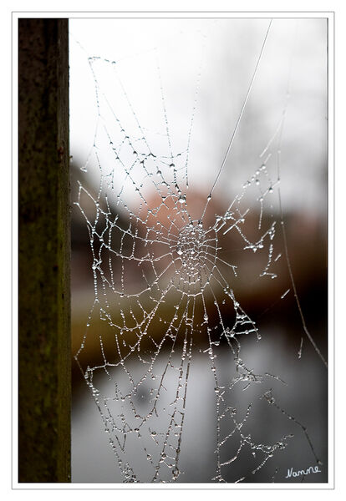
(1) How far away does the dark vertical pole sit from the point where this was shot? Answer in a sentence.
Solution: It's roughly 0.272 m from the lens.
